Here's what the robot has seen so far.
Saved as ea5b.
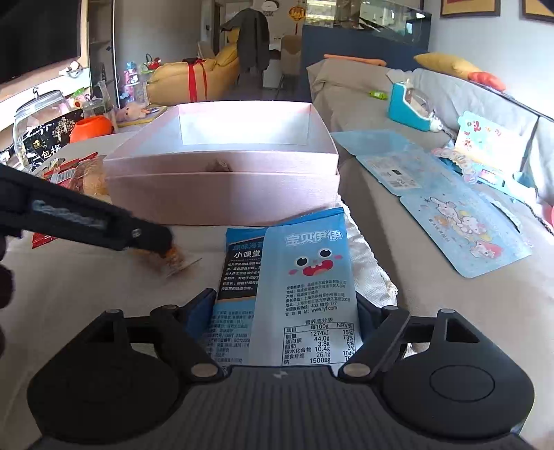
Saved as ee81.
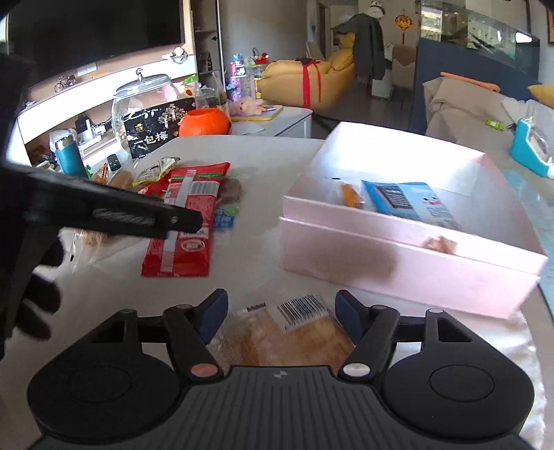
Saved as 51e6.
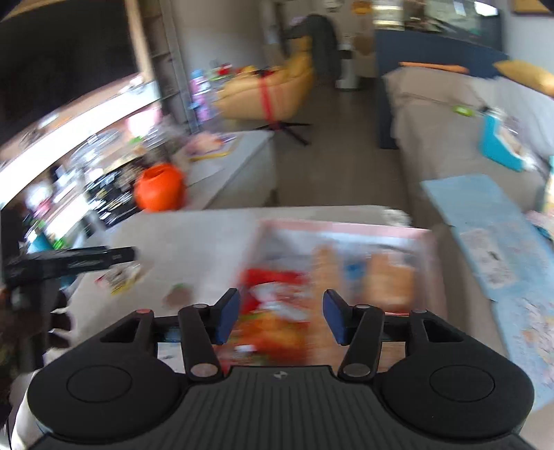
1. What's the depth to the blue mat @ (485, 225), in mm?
440 mm.
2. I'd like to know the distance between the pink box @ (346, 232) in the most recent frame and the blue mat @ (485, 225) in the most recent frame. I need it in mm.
408 mm.
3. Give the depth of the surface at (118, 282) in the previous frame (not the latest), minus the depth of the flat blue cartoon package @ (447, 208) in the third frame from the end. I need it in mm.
-209 mm.
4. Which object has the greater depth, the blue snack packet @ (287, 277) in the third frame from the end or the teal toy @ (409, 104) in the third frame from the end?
The teal toy.
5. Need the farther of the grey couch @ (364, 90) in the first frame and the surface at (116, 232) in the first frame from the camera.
The grey couch @ (364, 90) in the first frame.
